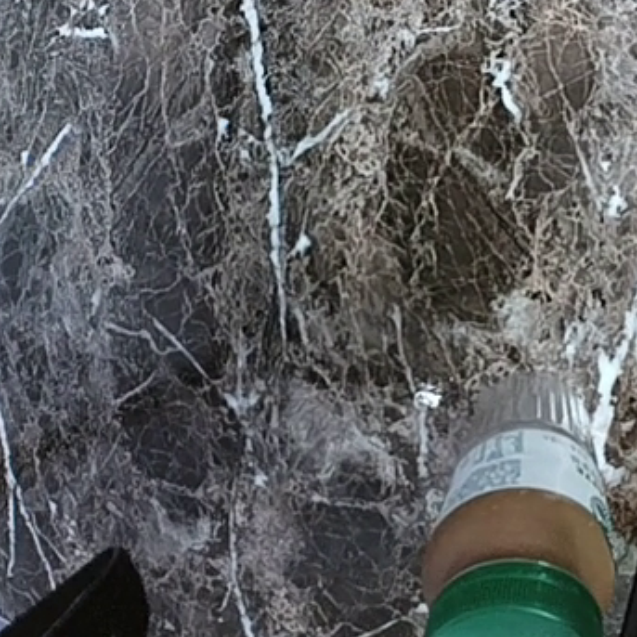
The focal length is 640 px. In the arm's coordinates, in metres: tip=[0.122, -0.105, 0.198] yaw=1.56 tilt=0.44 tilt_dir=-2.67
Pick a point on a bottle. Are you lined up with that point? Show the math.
Bottle: at (515, 558)
Going straight down, the gripper lands at: (492, 355)
Offset right in the image ≈ 0.016 m
Offset up in the image ≈ -0.016 m
Image right, in the arm's axes = (cos(yaw), sin(yaw)) = (cos(1.56), sin(1.56)) = (0.011, 1.000)
Image up, in the arm's axes = (-sin(yaw), cos(yaw)) = (-1.000, 0.011)
Move = offset right × image right + offset up × image up = 0.016 × (0.011, 1.000) + (-0.016) × (-1.000, 0.011) = (0.016, 0.016) m
Goal = tip + move = (0.122, -0.105) + (0.016, 0.016) = (0.138, -0.089) m
Distance to move = √(0.016² + 0.016²) = 0.023 m
Lined up (within 0.02 m)? 0.023 ≥ 0.02, so no
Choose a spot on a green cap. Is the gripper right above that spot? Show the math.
Green cap: at (515, 626)
Going straight down, the gripper lands at: (492, 355)
Offset right in the image ≈ 0.018 m
Offset up in the image ≈ -0.022 m
Image right, in the arm's axes = (cos(yaw), sin(yaw)) = (cos(1.56), sin(1.56)) = (0.011, 1.000)
Image up, in the arm's axes = (-sin(yaw), cos(yaw)) = (-1.000, 0.011)
Move = offset right × image right + offset up × image up = 0.018 × (0.011, 1.000) + (-0.022) × (-1.000, 0.011) = (0.022, 0.018) m
Goal = tip + move = (0.122, -0.105) + (0.022, 0.018) = (0.144, -0.087) m
Distance to move = √(0.022² + 0.018²) = 0.028 m
Lined up (within 0.02 m)? 0.028 ≥ 0.02, so no
